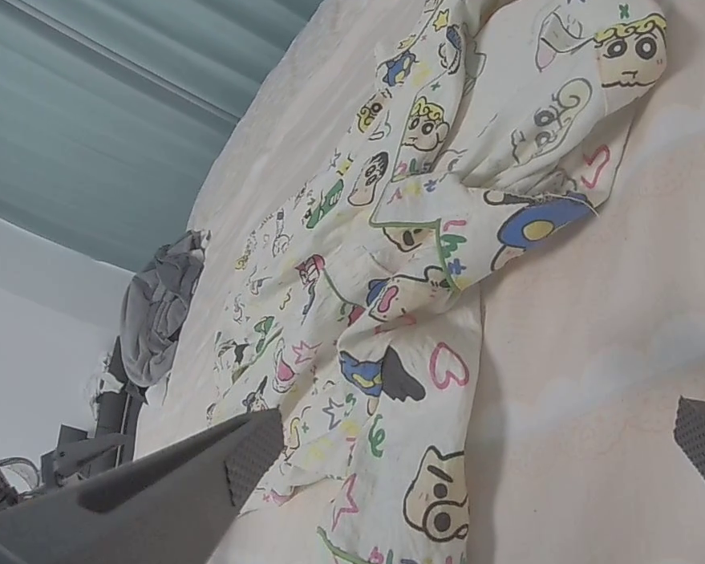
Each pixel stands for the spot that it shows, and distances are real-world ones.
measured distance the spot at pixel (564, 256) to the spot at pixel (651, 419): 3.1 inches
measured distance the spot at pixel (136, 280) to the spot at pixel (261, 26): 42.0 inches
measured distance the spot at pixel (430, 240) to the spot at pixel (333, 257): 4.2 inches
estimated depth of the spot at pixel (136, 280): 42.4 inches
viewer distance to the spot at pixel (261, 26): 57.7 inches
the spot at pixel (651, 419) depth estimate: 4.6 inches
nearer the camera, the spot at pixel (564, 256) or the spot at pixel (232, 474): The spot at pixel (232, 474)
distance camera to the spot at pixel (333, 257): 11.2 inches
